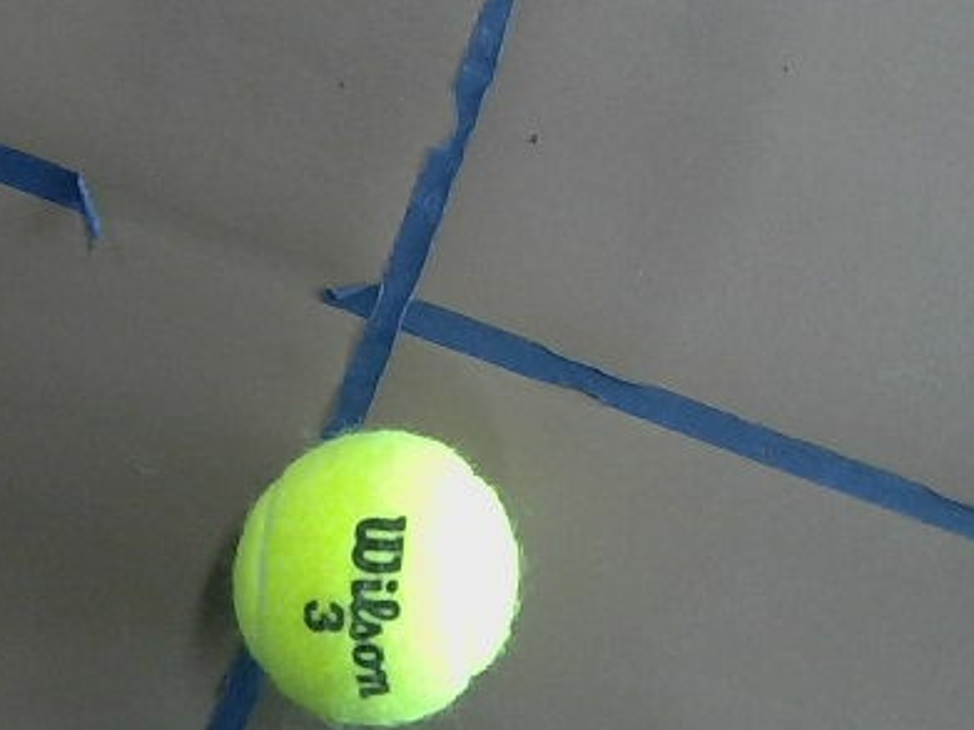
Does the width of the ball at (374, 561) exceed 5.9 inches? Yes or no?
no
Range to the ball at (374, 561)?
25.6 centimetres
